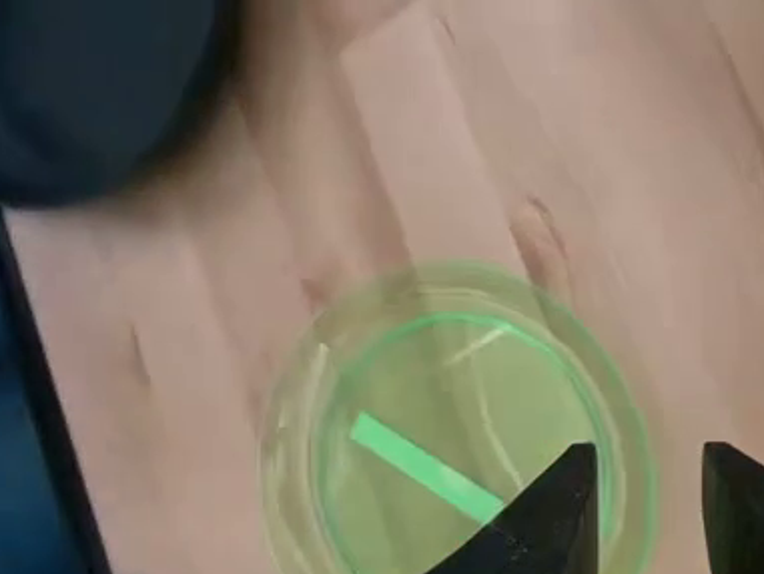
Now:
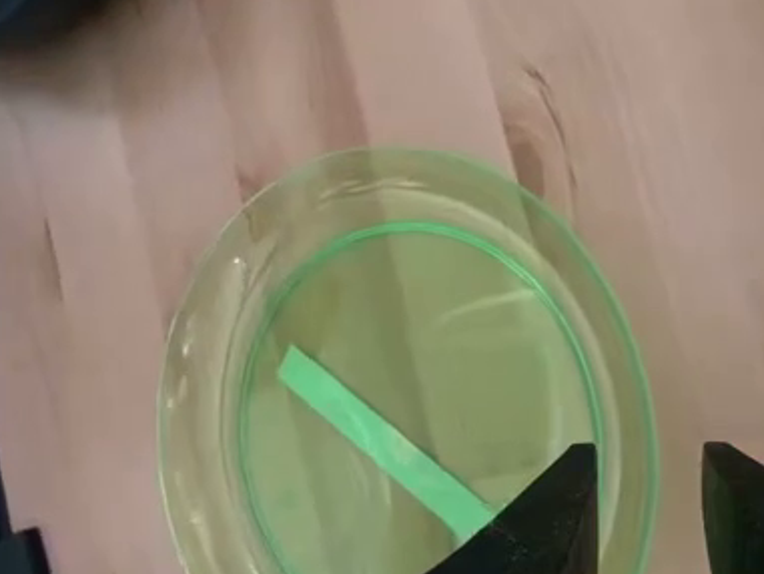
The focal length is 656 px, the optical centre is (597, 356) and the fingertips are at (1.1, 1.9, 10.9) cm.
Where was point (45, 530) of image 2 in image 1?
out of view
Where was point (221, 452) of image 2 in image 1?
[312, 500]
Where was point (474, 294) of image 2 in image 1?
[504, 364]
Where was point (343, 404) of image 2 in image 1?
[408, 453]
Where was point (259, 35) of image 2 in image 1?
[312, 176]
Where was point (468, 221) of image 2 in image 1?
[493, 311]
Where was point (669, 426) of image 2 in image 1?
[658, 454]
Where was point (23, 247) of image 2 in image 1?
[114, 354]
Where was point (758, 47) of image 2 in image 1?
[692, 177]
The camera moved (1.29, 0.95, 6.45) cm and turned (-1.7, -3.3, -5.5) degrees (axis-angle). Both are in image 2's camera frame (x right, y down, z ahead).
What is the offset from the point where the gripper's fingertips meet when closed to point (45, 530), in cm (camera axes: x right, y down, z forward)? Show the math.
In image 1: out of view, so can't triangulate
Depth: about 23.4 cm
Right of the camera: about -20.0 cm
Down from the camera: about 6.3 cm
Offset = (right, down, depth) - fingertips = (-20.0, 6.3, 23.4) - (1.1, 1.9, 10.9) = (-21.1, 4.4, 12.5) cm
Between the fingers? no
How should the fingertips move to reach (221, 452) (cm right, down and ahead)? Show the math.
In image 1: (312, 500)
Lens distortion: small
Corrected for the turn = (312, 500) rotated by (1.7, 3.3, 5.5) degrees = (346, 451)
Shift in x = 346 - 221 = 125 px
Pixels from centre = 346 - 597 = -251 px
Depth = (focal length * move right - pixels from centre * move ahead) / shift = (656 * 1.29 - (-251) * 6.45) / 125 = (846.24 - (-1618.95)) / 125 = 2465.19 / 125 = 19.7 cm
Right of the camera: about -11.4 cm
Down from the camera: about 2.9 cm
Offset = (right, down, depth) - fingertips = (-11.4, 2.9, 19.7) - (1.1, 1.9, 10.9) = (-12.5, 1.0, 8.8) cm
Between the fingers? no
